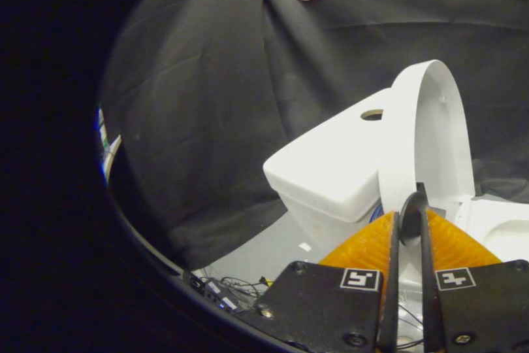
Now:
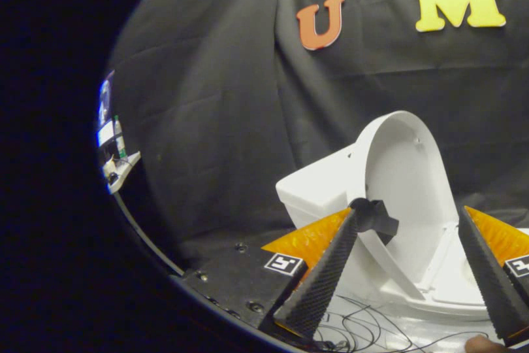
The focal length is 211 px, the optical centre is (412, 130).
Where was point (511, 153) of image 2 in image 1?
[518, 121]
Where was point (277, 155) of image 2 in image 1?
[262, 116]
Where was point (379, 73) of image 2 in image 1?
[382, 24]
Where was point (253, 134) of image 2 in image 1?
[236, 96]
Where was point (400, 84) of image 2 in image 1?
[406, 37]
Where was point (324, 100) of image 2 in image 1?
[317, 54]
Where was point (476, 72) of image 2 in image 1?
[492, 31]
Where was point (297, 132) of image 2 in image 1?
[285, 89]
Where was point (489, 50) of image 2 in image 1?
[509, 10]
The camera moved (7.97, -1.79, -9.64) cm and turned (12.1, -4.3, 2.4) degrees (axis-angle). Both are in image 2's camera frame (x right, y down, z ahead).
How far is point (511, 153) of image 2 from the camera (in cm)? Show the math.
In image 1: (518, 121)
Lens distortion: too large to triangulate
Depth ~ 95.2 cm
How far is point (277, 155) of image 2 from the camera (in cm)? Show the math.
In image 1: (262, 116)
Lens distortion: too large to triangulate
Depth ~ 93.0 cm
